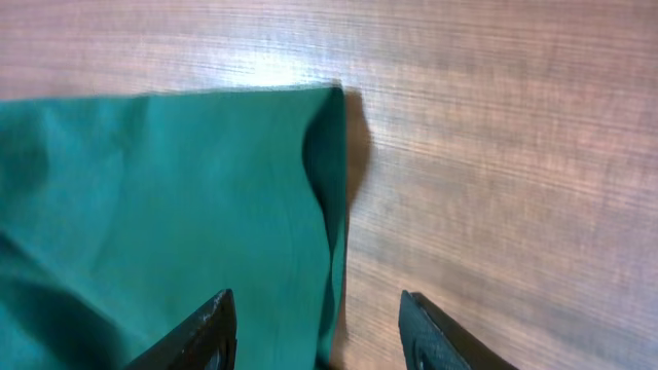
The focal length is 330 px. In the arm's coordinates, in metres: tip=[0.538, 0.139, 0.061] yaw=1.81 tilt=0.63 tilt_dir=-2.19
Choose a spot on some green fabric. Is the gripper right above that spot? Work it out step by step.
Green fabric: pixel (172, 191)
Spot straight below the gripper: (389, 263)
Gap right in the picture ≈ -0.144 m
Gap up in the picture ≈ 0.033 m
Picture right, in the arm's axes = (cos(yaw), sin(yaw)) = (cos(1.81), sin(1.81)) = (-0.237, 0.972)
Picture up, in the arm's axes = (-sin(yaw), cos(yaw)) = (-0.972, -0.237)
Move = gap right * picture right + gap up * picture up = -0.144 * (-0.237, 0.972) + 0.033 * (-0.972, -0.237) = (0.002, -0.148) m
Target = tip + move = (0.538, 0.139) + (0.002, -0.148) = (0.540, -0.009) m
Length of the move = sqrt(0.002^2 + (-0.148)^2) = 0.148 m
Lined up (within 0.02 m)? 0.148 >= 0.02, so no
